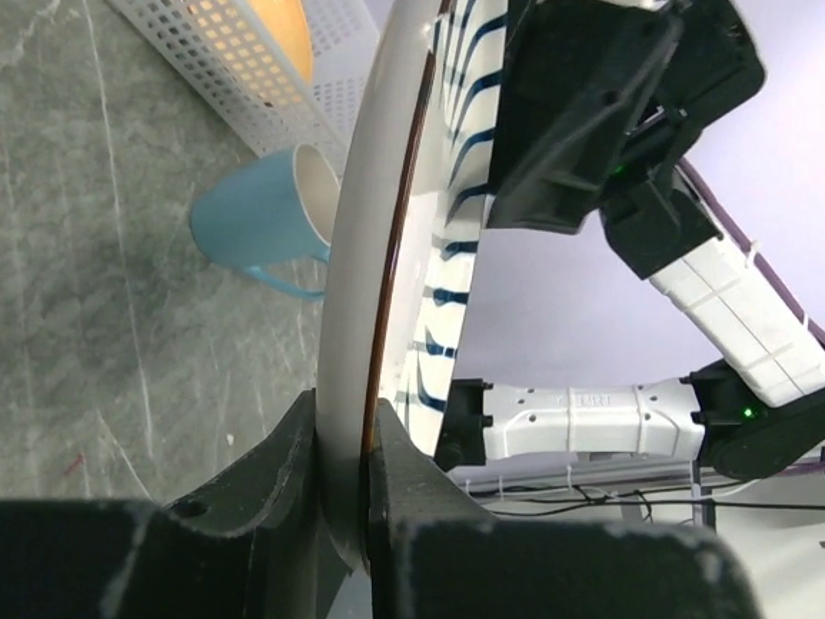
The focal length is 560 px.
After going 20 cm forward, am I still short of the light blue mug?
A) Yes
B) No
A
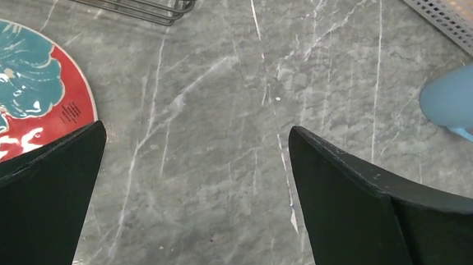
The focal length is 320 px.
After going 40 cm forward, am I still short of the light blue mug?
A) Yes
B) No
B
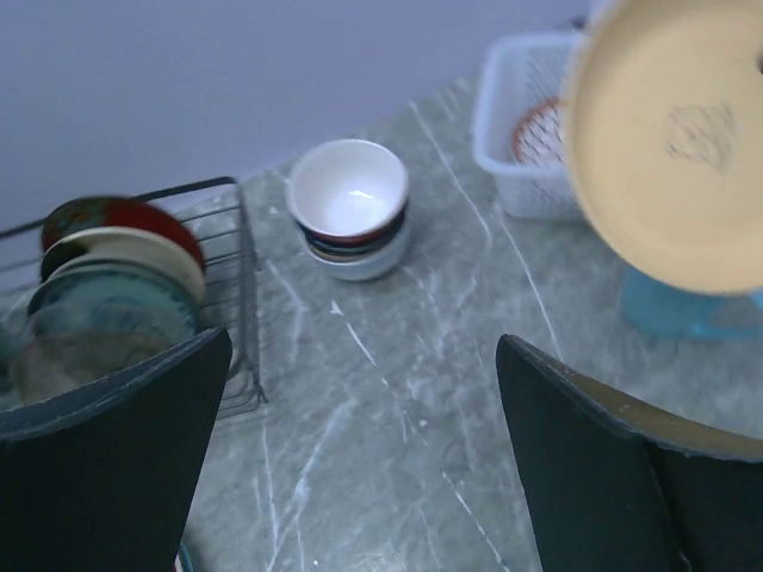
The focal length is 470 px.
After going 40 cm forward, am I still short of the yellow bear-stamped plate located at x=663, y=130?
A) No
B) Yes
A
